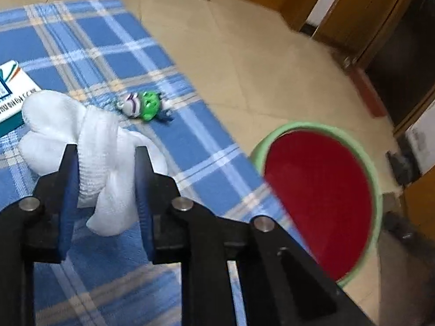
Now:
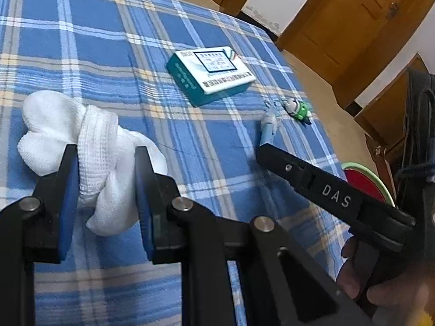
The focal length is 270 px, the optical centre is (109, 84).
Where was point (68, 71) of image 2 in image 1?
out of view
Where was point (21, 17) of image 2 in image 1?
out of view
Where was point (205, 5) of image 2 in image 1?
out of view
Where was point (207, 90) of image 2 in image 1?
out of view
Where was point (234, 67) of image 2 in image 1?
[9, 91]
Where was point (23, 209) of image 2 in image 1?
on the gripper
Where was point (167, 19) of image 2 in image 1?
out of view
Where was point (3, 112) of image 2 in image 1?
out of view
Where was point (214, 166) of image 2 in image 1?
out of view
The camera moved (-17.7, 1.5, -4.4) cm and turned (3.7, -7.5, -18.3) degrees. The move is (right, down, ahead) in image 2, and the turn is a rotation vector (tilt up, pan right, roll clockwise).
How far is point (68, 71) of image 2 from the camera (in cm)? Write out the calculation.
Same point in image 1: out of view, so can't triangulate
Depth by eye: about 20.3 cm
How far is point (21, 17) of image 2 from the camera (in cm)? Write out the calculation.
Same point in image 1: out of view, so can't triangulate
Depth by eye: about 22.7 cm
